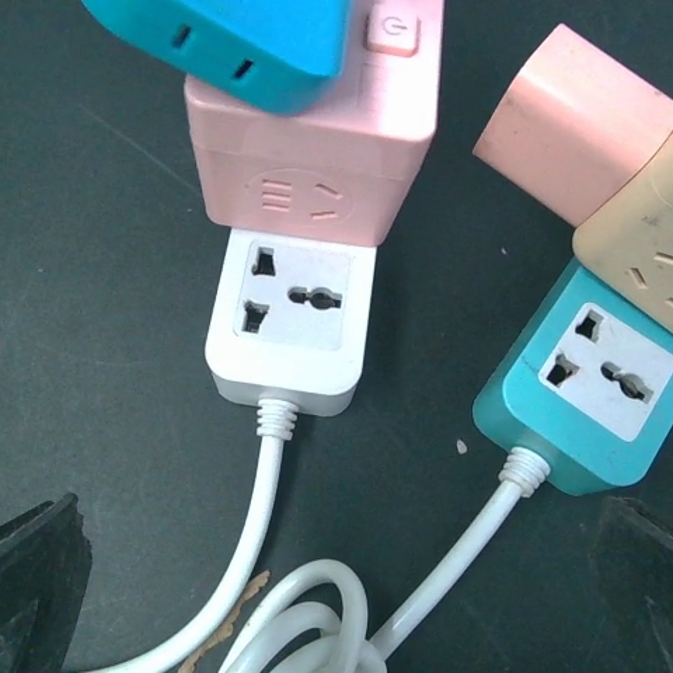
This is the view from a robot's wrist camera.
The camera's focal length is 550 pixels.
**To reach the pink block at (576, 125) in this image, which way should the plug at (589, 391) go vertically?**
up

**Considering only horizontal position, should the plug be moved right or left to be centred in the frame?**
left

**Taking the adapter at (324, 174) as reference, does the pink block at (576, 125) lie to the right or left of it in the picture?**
right

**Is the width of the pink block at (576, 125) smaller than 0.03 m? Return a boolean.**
False

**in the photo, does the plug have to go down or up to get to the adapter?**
up

